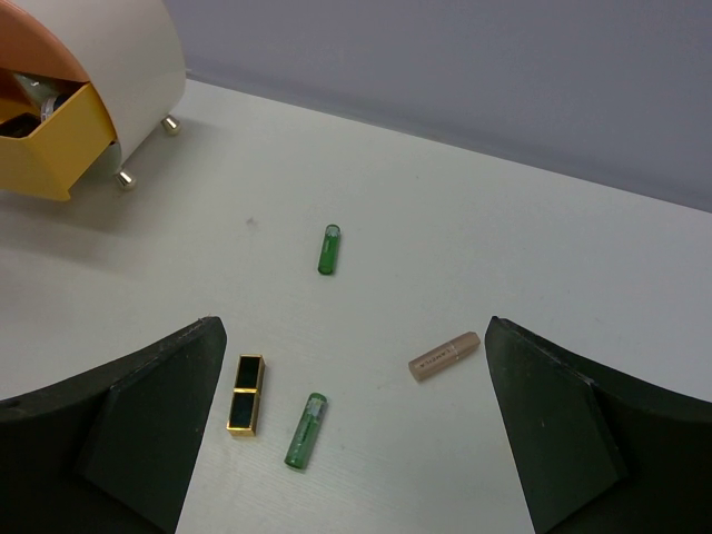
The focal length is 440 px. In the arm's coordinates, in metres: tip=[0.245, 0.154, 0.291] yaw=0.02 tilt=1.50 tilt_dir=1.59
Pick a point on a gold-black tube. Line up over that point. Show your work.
Gold-black tube: at (247, 393)
Where the gripper would land: (348, 489)
Error right in the picture ~ -0.096 m
Error up in the picture ~ 0.079 m
Picture right, in the arm's axes = (cos(yaw), sin(yaw)) = (cos(0.02), sin(0.02)) = (1.000, 0.020)
Picture up, in the arm's axes = (-sin(yaw), cos(yaw)) = (-0.020, 1.000)
Move = error right * picture right + error up * picture up = -0.096 * (1.000, 0.020) + 0.079 * (-0.020, 1.000) = (-0.098, 0.077) m
Goal = tip + move = (0.245, 0.154) + (-0.098, 0.077) = (0.147, 0.231) m
Length of the move = sqrt((-0.098)**2 + 0.077**2) = 0.125 m
Lined up before the move (within 0.02 m)? 0.125 >= 0.02, so no
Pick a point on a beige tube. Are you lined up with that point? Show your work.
Beige tube: at (444, 355)
Where the gripper would land: (348, 489)
Error right in the picture ~ 0.097 m
Error up in the picture ~ 0.123 m
Picture right, in the arm's axes = (cos(yaw), sin(yaw)) = (cos(0.02), sin(0.02)) = (1.000, 0.020)
Picture up, in the arm's axes = (-sin(yaw), cos(yaw)) = (-0.020, 1.000)
Move = error right * picture right + error up * picture up = 0.097 * (1.000, 0.020) + 0.123 * (-0.020, 1.000) = (0.095, 0.125) m
Goal = tip + move = (0.245, 0.154) + (0.095, 0.125) = (0.340, 0.279) m
Length of the move = sqrt(0.095**2 + 0.125**2) = 0.157 m
Lined up (within 0.02 m)? 0.157 >= 0.02, so no
